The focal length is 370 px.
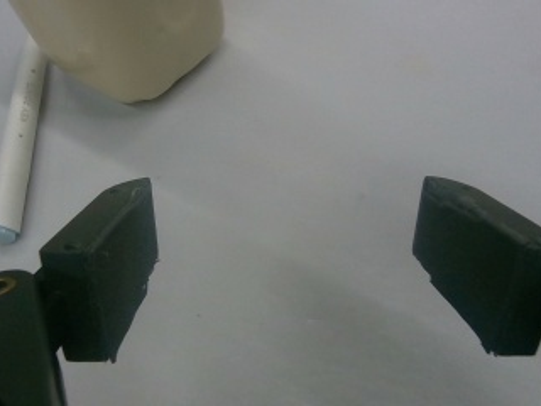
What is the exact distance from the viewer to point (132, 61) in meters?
0.163

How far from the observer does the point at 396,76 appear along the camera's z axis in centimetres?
20.0

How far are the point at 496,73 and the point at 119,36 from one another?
0.192 metres

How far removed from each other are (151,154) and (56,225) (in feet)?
0.169

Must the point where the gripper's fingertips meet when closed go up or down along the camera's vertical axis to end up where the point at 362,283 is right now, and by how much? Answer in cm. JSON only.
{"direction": "down", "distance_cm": 2.2}

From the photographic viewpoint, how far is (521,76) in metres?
0.200

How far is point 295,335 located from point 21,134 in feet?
0.504

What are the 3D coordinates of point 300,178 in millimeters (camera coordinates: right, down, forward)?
(13, -11, 165)

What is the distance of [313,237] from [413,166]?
60mm

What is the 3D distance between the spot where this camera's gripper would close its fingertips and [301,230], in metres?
0.040

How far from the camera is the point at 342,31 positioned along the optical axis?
0.726ft

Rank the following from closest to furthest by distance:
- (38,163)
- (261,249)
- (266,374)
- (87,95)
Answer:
(266,374) → (261,249) → (38,163) → (87,95)

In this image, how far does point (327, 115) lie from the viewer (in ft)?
0.608

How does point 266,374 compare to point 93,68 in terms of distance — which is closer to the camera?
point 266,374

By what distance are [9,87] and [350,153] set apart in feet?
0.620

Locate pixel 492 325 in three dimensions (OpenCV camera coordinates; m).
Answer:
(0.047, 0.026, 0.078)

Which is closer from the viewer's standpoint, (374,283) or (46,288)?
(46,288)

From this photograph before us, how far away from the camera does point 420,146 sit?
17.5 cm

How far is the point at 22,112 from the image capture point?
17.4cm

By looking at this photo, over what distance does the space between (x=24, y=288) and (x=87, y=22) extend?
0.403ft

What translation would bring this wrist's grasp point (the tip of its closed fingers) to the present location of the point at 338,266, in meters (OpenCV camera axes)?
(0.021, 0.016, 0.031)

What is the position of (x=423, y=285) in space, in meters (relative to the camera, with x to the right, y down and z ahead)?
(0.058, 0.031, 0.140)

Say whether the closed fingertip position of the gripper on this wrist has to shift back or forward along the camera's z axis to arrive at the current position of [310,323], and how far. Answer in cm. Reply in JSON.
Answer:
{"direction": "forward", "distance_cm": 2.0}

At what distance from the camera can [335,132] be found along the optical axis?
180 millimetres

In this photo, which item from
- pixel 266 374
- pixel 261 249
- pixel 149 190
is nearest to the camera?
pixel 149 190

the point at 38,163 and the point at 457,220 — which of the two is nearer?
the point at 457,220

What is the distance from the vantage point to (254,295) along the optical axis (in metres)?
0.138
